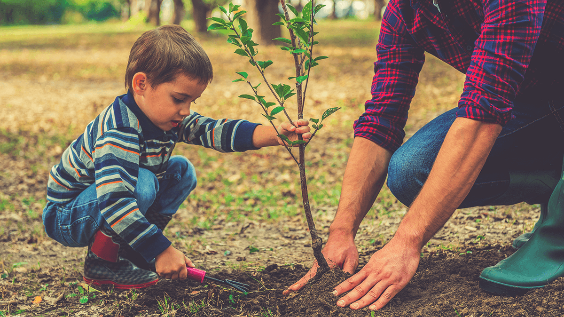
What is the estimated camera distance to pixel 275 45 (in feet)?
37.3

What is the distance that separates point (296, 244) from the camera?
3088 mm

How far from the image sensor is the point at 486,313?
1752 millimetres

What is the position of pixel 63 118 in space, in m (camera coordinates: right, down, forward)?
(-3.27, -0.59, 6.66)

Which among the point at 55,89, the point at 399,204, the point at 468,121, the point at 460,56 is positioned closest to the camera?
the point at 468,121

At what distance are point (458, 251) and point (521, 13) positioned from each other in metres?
1.40

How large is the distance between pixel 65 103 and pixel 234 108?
2992mm

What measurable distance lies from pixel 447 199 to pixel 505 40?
632 mm

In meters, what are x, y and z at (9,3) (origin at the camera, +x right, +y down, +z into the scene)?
(-23.88, -13.62, 39.00)

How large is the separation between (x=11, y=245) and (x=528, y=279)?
10.7ft

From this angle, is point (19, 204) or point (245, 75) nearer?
point (245, 75)

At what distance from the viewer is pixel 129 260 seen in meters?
2.54

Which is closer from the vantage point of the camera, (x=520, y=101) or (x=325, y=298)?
(x=325, y=298)

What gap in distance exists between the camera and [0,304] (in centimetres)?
227

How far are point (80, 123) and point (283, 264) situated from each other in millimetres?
4860

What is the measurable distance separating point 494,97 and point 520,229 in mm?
1550

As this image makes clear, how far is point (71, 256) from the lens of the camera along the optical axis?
118 inches

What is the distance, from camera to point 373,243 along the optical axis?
288 centimetres

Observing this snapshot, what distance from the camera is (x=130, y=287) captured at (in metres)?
2.37

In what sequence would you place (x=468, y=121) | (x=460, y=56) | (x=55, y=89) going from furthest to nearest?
(x=55, y=89)
(x=460, y=56)
(x=468, y=121)

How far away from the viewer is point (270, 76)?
838cm

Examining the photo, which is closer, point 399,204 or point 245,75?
point 245,75

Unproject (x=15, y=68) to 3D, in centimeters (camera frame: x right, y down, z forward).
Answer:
(-649, -218, 1084)
